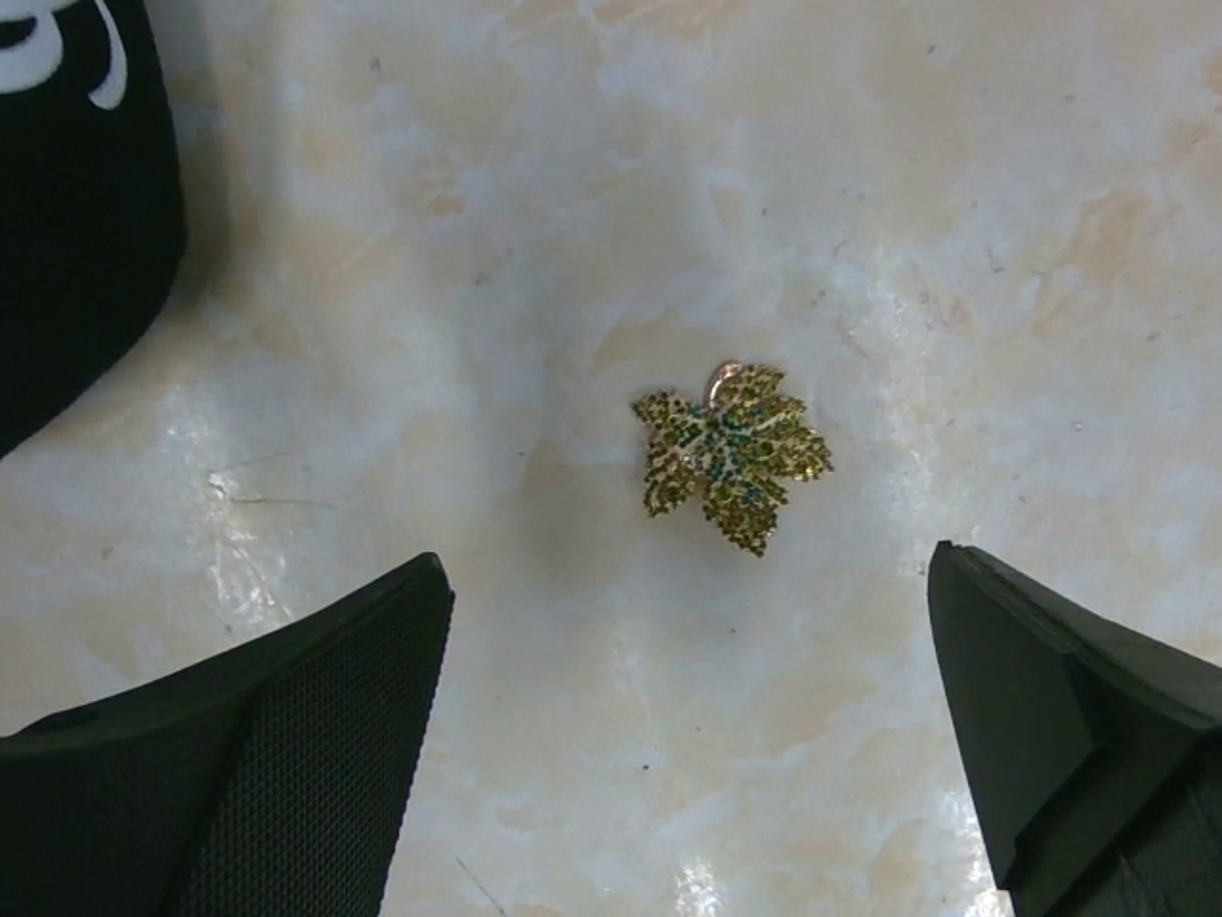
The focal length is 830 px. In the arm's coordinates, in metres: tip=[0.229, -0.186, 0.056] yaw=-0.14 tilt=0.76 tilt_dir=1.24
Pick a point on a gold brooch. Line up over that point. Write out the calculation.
Gold brooch: at (734, 440)
Going straight down, the gripper lands at: (667, 519)
Offset right in the picture ≈ 0.015 m
Offset up in the picture ≈ 0.018 m
Picture right, in the arm's axes = (cos(yaw), sin(yaw)) = (cos(-0.14), sin(-0.14)) = (0.990, -0.140)
Picture up, in the arm's axes = (-sin(yaw), cos(yaw)) = (0.140, 0.990)
Move = offset right · picture right + offset up · picture up = 0.015 · (0.990, -0.140) + 0.018 · (0.140, 0.990) = (0.017, 0.016) m
Target = tip + move = (0.229, -0.186) + (0.017, 0.016) = (0.246, -0.170) m
Distance to move = √(0.017² + 0.016²) = 0.023 m
Lined up before the move (within 0.02 m)? 0.023 ≥ 0.02, so no
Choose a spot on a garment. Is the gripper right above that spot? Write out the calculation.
Garment: at (29, 209)
Going straight down, the gripper lands at: (667, 519)
Offset right in the picture ≈ -0.102 m
Offset up in the picture ≈ 0.059 m
Picture right, in the arm's axes = (cos(yaw), sin(yaw)) = (cos(-0.14), sin(-0.14)) = (0.990, -0.140)
Picture up, in the arm's axes = (-sin(yaw), cos(yaw)) = (0.140, 0.990)
Move = offset right · picture right + offset up · picture up = -0.102 · (0.990, -0.140) + 0.059 · (0.140, 0.990) = (-0.093, 0.073) m
Target = tip + move = (0.229, -0.186) + (-0.093, 0.073) = (0.136, -0.113) m
Distance to move = √((-0.093)² + 0.073²) = 0.118 m
Lined up (within 0.02 m)? 0.118 ≥ 0.02, so no
